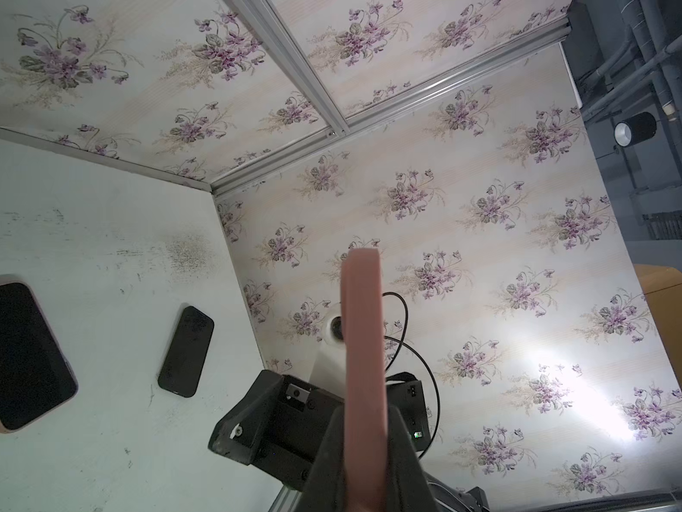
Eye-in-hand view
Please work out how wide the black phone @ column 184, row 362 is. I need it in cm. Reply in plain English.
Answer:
The black phone @ column 184, row 362 measures 7 cm across.
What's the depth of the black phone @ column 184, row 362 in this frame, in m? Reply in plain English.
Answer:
The black phone @ column 184, row 362 has a depth from the camera of 0.53 m.
